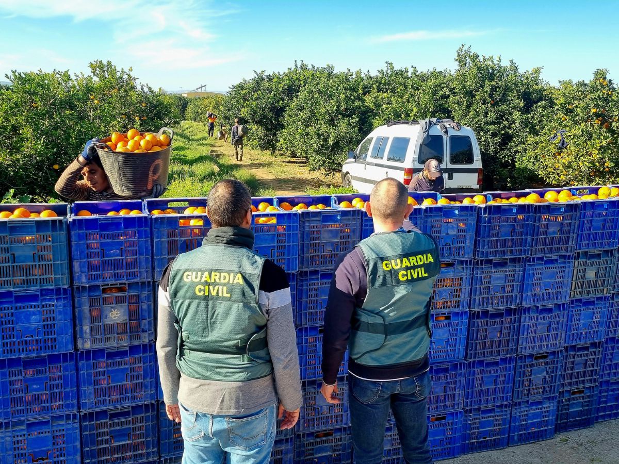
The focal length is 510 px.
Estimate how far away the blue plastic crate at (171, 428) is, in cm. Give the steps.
Edges: (163, 401), (165, 458)
Real size ≈ 39.0 cm
Apparent size = √((165 - 163)² + (458 - 401)²) = 57 px
Distance from the camera = focal length × real size / apparent size = 510 × 39.0 / 57 = 348.9 cm
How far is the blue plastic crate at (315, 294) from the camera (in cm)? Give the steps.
Edges: (315, 270), (310, 325)
Real size ≈ 39.5 cm
Apparent size = √((315 - 310)² + (325 - 270)²) = 55 px
Distance from the camera = focal length × real size / apparent size = 510 × 39.5 / 55 = 366.3 cm
